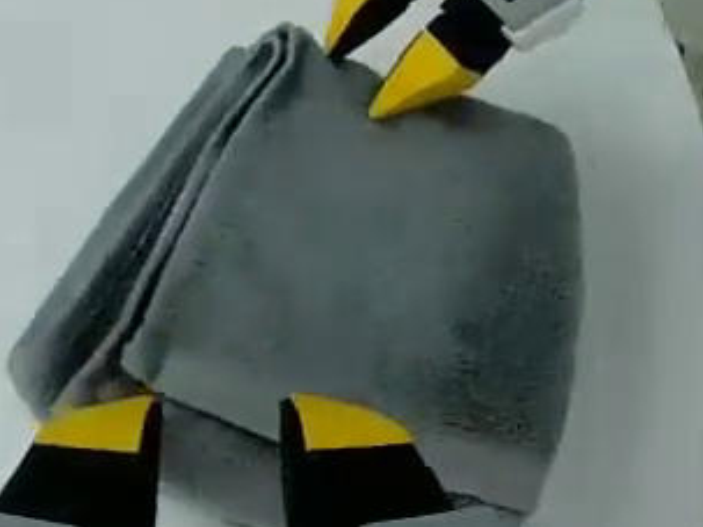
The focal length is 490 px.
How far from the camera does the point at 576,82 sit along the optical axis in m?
0.303

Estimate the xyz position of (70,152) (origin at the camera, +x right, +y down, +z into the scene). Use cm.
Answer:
(-13.3, -5.1, 20.2)

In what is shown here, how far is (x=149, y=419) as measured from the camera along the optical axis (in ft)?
0.317

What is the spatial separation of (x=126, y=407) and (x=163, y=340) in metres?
0.038

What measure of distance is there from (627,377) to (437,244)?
0.128 metres

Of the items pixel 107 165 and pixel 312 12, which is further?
pixel 312 12

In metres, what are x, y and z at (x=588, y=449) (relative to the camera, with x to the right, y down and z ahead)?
(0.104, 0.082, 0.183)

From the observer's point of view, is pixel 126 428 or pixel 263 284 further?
pixel 263 284

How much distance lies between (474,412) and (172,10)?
28.1 centimetres

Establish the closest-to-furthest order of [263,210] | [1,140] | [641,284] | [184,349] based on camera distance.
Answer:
[184,349] → [263,210] → [1,140] → [641,284]

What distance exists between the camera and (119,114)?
21.8cm

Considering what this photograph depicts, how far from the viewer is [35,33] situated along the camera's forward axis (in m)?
0.238

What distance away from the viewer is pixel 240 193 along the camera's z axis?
168 millimetres

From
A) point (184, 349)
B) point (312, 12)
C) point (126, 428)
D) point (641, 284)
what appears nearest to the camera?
point (126, 428)

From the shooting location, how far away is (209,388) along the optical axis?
0.426 ft

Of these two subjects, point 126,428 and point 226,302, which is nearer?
point 126,428

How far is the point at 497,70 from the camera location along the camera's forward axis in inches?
11.40

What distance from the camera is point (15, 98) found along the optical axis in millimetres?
211

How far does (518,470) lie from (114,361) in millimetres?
128

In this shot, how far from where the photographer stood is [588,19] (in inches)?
14.11

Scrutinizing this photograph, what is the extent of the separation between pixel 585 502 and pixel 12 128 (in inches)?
12.70

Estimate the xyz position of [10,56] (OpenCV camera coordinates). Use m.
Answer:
(-0.204, -0.121, 0.226)

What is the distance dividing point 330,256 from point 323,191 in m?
0.025
